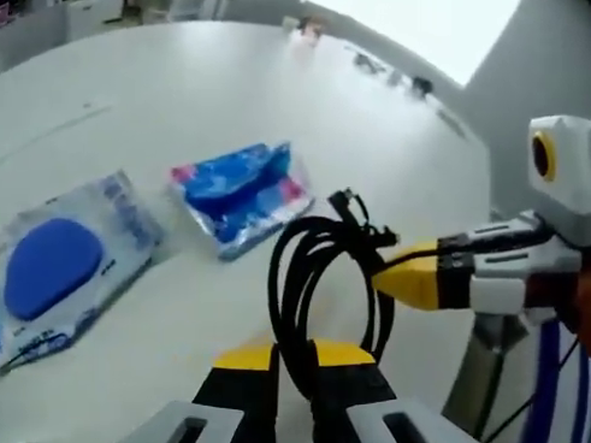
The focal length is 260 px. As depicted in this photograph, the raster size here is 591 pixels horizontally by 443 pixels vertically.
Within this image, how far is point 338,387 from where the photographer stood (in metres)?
0.068

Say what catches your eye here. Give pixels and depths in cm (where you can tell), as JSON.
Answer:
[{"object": "coiled black cable", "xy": [312, 287]}, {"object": "white desk", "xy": [176, 94], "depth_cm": 34.4}, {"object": "blue pouch", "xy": [237, 188], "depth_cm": 23.1}]

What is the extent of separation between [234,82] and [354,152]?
0.261m

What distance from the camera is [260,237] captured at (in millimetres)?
236

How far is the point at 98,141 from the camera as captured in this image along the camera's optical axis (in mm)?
236

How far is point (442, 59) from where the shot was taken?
145.3cm

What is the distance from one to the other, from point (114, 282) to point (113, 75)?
42.7cm

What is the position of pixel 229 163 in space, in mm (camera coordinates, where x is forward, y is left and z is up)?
(272, 73, 65)

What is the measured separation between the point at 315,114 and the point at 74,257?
42.8 centimetres

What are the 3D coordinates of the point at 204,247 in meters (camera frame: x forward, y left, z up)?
(0.212, 0.080, -0.022)

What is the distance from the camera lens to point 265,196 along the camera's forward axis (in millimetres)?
263

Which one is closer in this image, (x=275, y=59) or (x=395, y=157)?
(x=395, y=157)

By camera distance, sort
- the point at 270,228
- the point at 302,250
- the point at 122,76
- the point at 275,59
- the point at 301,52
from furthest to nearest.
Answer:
the point at 301,52 → the point at 275,59 → the point at 122,76 → the point at 270,228 → the point at 302,250

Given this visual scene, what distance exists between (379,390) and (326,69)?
0.816 meters

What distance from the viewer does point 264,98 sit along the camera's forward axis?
41.8 cm

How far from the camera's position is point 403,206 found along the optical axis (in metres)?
0.363

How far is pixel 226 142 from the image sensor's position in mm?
307

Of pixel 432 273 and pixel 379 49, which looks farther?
pixel 379 49
